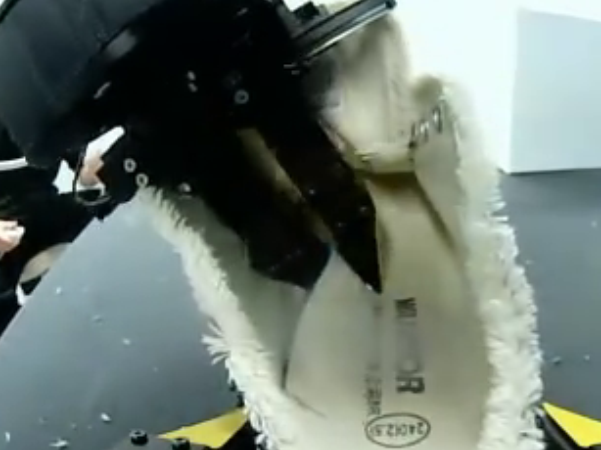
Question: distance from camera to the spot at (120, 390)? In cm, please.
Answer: 15.8 cm

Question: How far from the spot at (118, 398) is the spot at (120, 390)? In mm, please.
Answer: 4 mm

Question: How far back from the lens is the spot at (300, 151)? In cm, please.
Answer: 14.7 cm

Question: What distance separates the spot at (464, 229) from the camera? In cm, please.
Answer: 9.8 cm

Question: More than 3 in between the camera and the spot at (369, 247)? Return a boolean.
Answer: True

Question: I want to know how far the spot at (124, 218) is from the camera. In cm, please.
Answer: 34.9 cm

